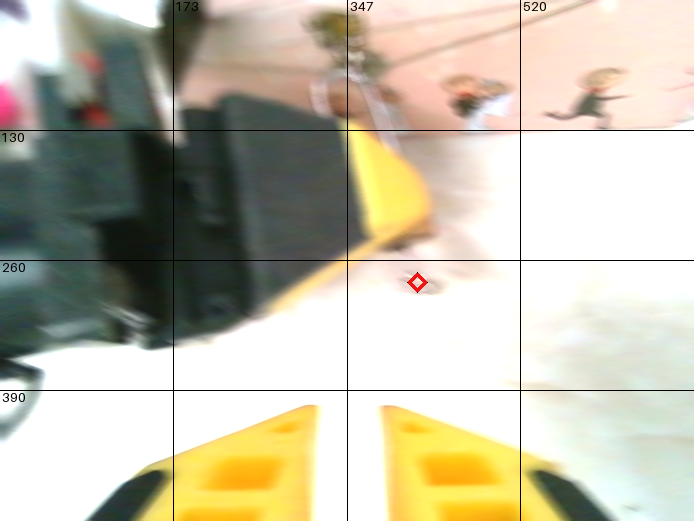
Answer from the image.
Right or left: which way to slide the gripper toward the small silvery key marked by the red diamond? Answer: Right
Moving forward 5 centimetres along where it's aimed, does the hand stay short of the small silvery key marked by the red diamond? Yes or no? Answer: Yes
